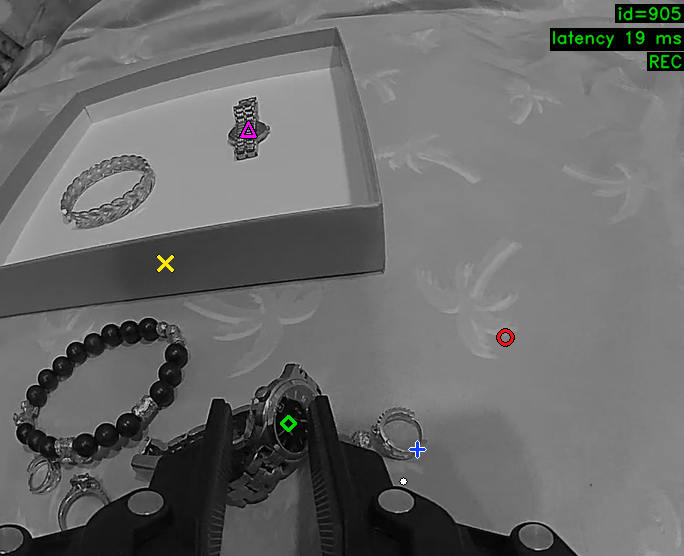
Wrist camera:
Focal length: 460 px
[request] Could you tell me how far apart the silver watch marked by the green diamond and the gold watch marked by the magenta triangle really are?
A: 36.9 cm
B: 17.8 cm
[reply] B
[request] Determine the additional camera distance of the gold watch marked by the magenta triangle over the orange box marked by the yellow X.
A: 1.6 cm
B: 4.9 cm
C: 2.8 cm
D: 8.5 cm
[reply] D
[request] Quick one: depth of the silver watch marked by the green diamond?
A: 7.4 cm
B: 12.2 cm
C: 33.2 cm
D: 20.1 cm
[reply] B
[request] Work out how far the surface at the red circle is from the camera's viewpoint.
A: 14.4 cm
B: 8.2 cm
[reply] A
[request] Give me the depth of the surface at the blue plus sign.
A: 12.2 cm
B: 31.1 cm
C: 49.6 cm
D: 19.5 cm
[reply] A
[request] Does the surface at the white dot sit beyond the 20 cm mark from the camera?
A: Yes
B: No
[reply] B
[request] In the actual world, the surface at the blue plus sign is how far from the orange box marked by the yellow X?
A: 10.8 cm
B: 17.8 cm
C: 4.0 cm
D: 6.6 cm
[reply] A
